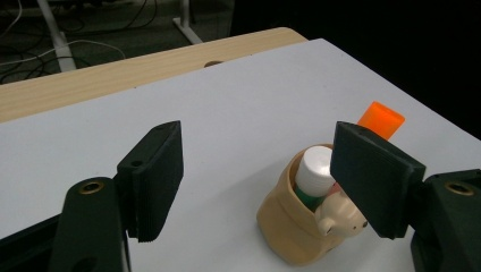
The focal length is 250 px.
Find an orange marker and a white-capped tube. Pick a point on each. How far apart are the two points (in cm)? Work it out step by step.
Orange marker: at (380, 119), depth ~ 16.8 cm
White-capped tube: at (315, 166), depth ~ 15.7 cm
Gap in the image plane ~ 5.7 cm
Depth gap = 16.8 - 15.7 = 1.1 cm
Distance = sqrt(gap in the image plane**2 + depth gap**2) = sqrt(5.7**2 + 1.1**2) = 5.8 cm
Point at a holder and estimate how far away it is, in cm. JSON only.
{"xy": [295, 227], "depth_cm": 17.9}
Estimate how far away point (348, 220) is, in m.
0.143
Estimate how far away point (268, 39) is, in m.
0.512
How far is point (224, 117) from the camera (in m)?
0.318
